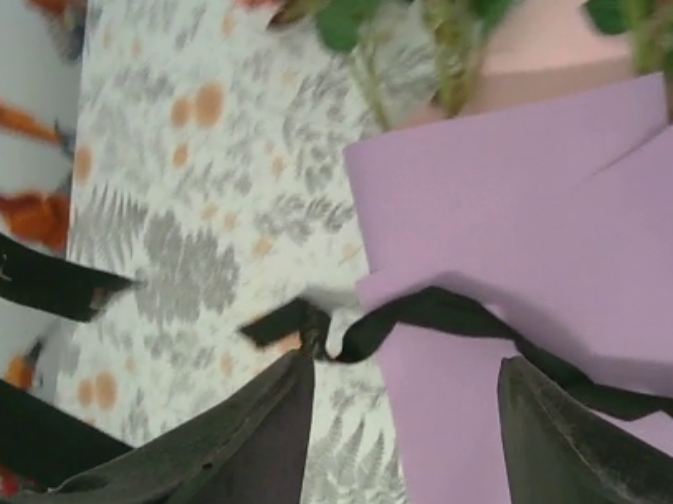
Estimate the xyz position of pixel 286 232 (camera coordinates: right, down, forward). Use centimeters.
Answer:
(-3.6, -1.5, 50.3)

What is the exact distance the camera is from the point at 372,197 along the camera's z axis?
0.382 m

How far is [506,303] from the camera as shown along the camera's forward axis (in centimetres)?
33.6

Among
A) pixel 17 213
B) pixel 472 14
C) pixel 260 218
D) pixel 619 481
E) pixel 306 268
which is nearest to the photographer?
pixel 619 481

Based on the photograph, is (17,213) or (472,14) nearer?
(472,14)

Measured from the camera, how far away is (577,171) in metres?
0.318

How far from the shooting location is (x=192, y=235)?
585mm

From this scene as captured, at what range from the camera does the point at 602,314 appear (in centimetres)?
30.7

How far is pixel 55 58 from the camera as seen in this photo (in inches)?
30.74

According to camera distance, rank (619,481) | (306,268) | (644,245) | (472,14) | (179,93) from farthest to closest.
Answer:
1. (179,93)
2. (306,268)
3. (472,14)
4. (644,245)
5. (619,481)

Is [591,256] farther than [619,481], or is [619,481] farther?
[591,256]

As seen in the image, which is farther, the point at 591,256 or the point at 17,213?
the point at 17,213

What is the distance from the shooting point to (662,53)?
0.300 m

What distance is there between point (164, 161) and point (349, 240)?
243mm

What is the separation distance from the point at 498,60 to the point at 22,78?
58.2 centimetres

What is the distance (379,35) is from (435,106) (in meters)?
0.076

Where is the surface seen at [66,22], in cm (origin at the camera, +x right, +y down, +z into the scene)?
(-30.2, -26.0, 78.6)

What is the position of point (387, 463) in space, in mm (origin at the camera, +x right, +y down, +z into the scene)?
(34, 141, 425)

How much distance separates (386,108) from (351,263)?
108mm

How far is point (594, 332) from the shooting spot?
1.010 ft

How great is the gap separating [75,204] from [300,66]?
351 mm

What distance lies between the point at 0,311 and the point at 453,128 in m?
0.620

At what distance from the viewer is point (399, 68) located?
0.437 meters
